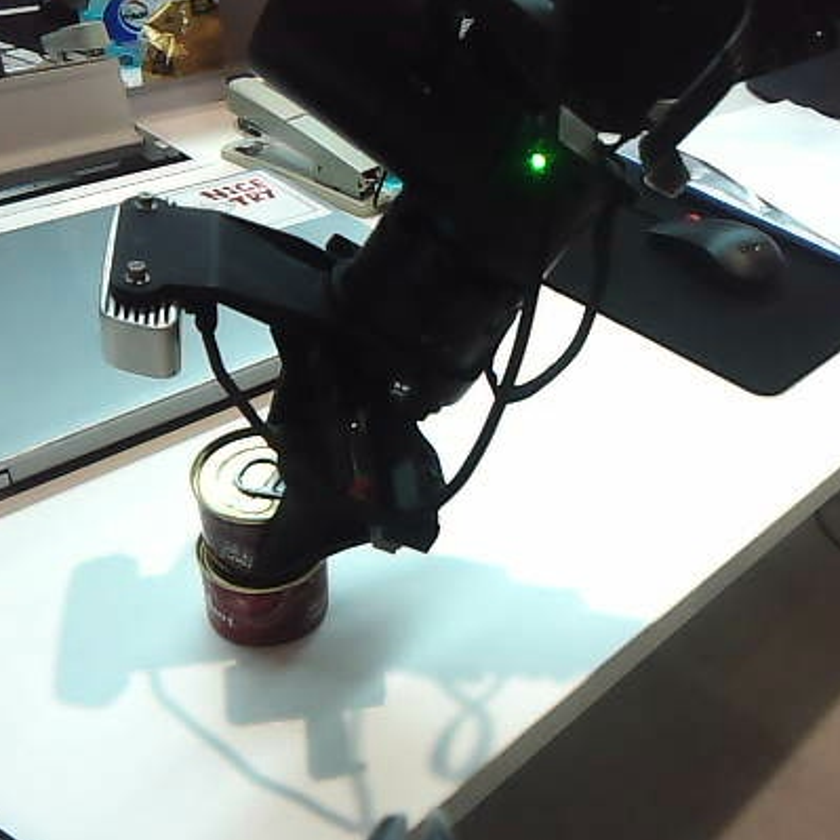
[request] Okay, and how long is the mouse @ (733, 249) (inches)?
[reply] About 3.5 inches, I think.
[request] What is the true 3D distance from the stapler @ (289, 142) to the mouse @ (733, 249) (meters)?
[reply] It comes to 0.356 meters.
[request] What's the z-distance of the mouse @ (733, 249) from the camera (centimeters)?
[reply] Approximately 68.2 centimeters.
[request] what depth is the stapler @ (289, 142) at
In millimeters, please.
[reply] Roughly 755 millimeters.
